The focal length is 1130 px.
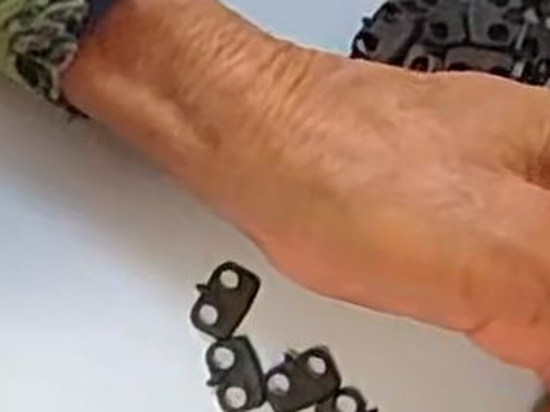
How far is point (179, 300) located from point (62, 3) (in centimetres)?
7.7

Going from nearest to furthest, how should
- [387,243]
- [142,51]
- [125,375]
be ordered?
[387,243], [142,51], [125,375]

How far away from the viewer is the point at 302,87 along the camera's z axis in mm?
234

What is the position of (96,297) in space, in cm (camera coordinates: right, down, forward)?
(-4.4, 2.3, 28.0)

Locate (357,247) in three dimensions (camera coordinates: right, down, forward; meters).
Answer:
(0.016, 0.008, 0.225)

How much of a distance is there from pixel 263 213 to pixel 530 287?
6.1 cm

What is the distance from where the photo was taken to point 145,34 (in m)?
0.246

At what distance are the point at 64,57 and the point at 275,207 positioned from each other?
0.062 metres

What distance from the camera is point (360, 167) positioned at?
0.220m

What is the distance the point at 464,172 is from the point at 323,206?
2.8 centimetres

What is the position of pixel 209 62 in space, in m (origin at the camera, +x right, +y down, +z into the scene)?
(-0.014, -0.030, 0.241)

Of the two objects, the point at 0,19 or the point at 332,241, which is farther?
the point at 0,19

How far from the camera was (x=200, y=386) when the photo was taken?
27.2 centimetres

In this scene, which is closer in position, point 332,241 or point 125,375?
point 332,241

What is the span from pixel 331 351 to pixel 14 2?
0.362 ft

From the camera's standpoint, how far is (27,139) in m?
0.293

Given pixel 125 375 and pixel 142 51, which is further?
pixel 125 375

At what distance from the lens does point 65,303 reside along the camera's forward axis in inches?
10.95

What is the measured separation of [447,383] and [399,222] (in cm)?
7.4

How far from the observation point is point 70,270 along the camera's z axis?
0.923 feet

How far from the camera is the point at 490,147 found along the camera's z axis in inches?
8.71

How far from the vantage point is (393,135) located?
223 millimetres

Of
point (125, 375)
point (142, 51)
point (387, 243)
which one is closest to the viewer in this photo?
point (387, 243)
